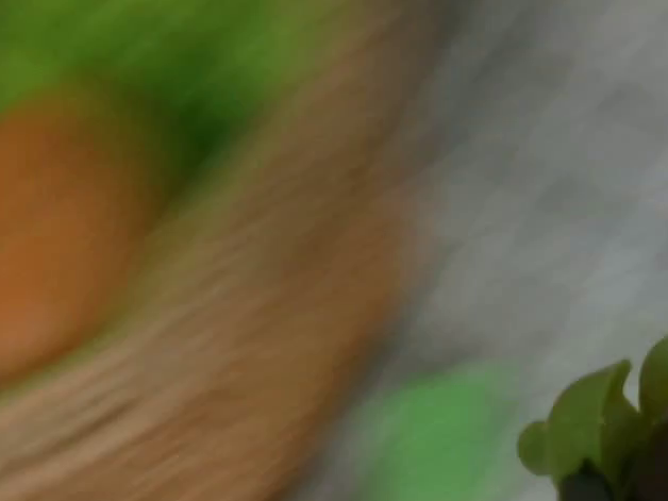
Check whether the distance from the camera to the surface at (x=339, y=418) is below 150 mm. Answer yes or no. no
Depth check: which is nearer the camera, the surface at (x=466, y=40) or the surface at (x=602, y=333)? the surface at (x=602, y=333)
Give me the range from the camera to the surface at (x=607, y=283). 320 mm
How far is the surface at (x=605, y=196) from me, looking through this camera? 332 mm
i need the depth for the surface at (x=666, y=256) 319 mm
